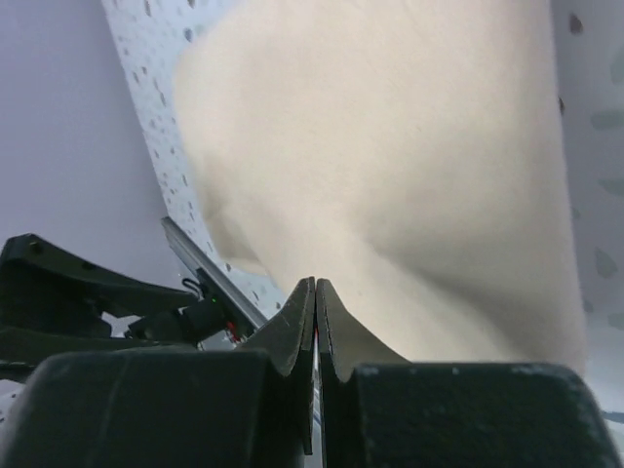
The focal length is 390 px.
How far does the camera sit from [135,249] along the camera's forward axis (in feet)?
2.67

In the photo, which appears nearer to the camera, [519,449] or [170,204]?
[519,449]

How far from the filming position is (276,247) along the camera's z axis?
10.08 inches

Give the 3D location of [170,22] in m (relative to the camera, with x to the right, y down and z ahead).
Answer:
(-0.155, -0.225, 0.393)

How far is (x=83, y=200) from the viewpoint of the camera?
0.71m

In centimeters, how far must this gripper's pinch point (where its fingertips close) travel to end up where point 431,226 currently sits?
5.1

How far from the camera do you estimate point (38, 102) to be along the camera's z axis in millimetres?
611

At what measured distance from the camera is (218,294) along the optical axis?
0.64 m

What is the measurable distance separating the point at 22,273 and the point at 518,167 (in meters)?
0.29

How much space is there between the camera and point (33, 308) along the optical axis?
25.2 centimetres

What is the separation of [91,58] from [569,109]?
0.72 m

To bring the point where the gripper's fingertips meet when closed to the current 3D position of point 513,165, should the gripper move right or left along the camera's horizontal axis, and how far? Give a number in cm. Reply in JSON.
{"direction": "right", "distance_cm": 6.5}

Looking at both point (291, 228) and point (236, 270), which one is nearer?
point (291, 228)

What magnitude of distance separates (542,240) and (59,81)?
0.74 meters

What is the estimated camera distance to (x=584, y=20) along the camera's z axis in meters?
0.12

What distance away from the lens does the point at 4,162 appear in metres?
0.62

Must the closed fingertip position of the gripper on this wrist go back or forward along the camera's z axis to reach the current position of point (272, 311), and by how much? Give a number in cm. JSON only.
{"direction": "forward", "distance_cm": 33.3}

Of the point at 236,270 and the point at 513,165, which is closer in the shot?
the point at 513,165

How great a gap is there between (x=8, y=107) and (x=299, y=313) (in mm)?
722

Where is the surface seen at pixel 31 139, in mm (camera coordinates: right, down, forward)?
(-476, -166, 626)

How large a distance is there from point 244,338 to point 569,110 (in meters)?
0.56

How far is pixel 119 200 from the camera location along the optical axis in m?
0.75

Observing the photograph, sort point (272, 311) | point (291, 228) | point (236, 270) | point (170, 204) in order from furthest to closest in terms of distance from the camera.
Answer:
point (170, 204) → point (236, 270) → point (272, 311) → point (291, 228)

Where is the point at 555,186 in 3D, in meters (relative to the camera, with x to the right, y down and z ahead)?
(0.077, -0.017, 0.124)

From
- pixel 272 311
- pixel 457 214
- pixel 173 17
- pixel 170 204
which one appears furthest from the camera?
pixel 170 204

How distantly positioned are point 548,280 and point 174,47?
1.404 ft

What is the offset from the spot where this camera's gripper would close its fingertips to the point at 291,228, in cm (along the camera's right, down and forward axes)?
(-1.6, -2.5, 8.3)
